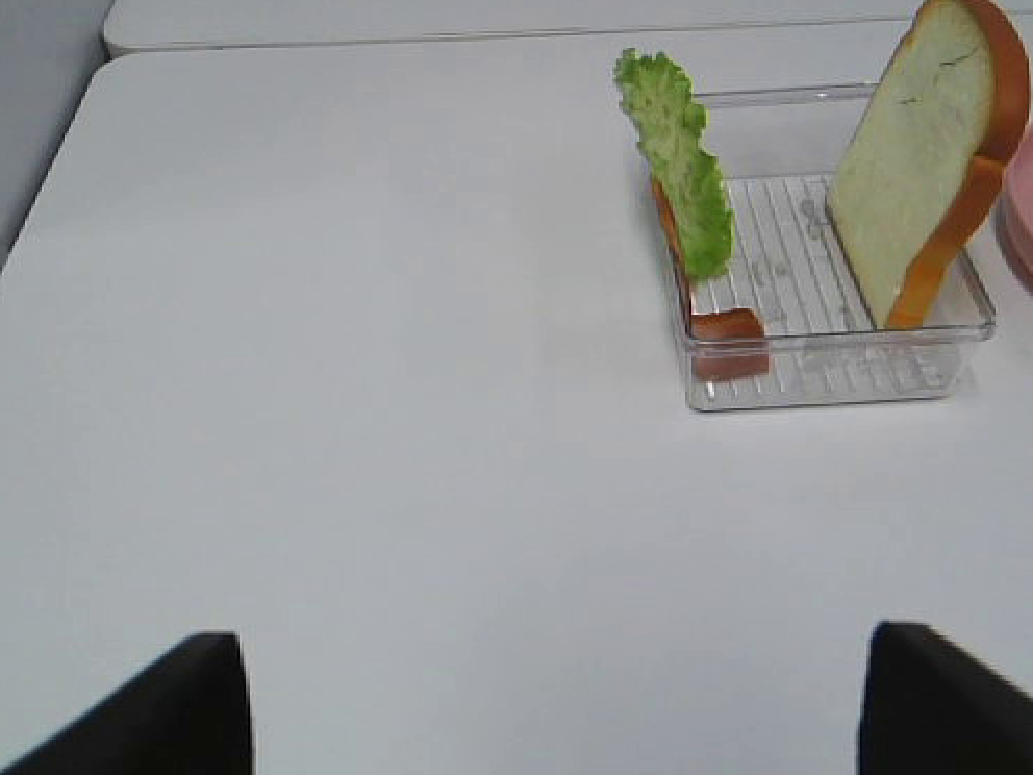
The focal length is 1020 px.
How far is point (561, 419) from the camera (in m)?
0.470
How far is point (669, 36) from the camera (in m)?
0.687
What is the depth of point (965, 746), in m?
0.095
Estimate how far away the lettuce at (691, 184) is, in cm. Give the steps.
Actual span ≈ 11.3 cm
Edges: (642, 56), (725, 270)
Span in the image = √((725 − 642)² + (270 − 56)²) = 230 px
Distance = focal length × actual span ÷ span in the image = 1020 × 11.3 ÷ 230 = 50.1 cm
